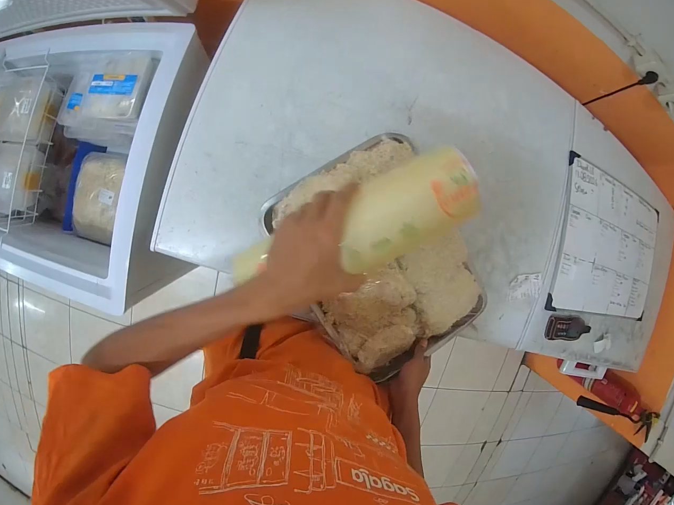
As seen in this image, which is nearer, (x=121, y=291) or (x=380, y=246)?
(x=380, y=246)

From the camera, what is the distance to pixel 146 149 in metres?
0.545

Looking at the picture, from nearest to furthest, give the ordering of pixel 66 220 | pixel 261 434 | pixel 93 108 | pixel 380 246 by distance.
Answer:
pixel 261 434
pixel 380 246
pixel 93 108
pixel 66 220

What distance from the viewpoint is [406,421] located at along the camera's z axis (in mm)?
474

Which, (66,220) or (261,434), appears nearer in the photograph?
(261,434)

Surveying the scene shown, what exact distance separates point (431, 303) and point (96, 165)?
1.028 metres

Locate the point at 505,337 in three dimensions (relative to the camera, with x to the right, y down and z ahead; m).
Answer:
(0.390, 0.194, 0.661)

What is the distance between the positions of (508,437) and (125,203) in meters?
2.546

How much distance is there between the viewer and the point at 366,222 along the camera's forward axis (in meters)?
0.356

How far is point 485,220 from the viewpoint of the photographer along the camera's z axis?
61.7 cm

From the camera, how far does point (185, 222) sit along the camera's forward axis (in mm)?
531

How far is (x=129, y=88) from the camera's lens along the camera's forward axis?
54.6 cm

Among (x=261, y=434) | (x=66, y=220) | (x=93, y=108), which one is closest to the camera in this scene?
(x=261, y=434)

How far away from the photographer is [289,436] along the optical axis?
24.8 cm

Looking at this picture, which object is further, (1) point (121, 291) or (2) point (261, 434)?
(1) point (121, 291)

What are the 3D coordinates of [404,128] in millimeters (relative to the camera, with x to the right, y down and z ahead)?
(126, -230, 566)

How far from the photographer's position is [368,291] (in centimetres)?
51.7

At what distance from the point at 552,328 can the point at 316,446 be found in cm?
69.3

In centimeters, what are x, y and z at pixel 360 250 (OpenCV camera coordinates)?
(2.6, -0.3, 36.4)

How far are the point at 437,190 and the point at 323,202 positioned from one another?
128 mm

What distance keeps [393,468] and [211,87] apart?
63.2cm

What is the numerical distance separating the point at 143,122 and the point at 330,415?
640 millimetres

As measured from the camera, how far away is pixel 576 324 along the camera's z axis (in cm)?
67.6
